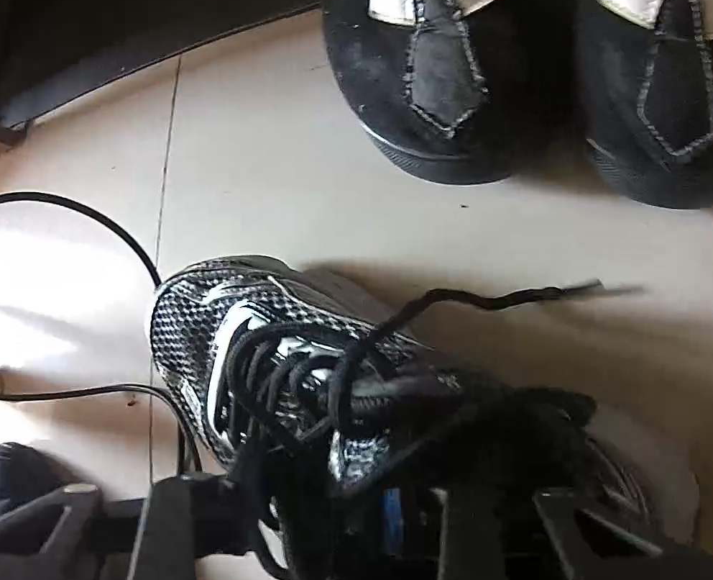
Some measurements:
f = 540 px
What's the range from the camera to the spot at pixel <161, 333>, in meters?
About 0.194 meters

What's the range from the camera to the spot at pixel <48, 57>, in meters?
About 0.370 meters

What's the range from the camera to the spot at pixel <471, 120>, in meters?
About 0.166 meters

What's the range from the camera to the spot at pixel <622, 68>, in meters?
About 0.144 meters

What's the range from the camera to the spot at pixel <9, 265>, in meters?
About 0.363 meters

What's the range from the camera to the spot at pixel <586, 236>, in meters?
About 0.193 meters

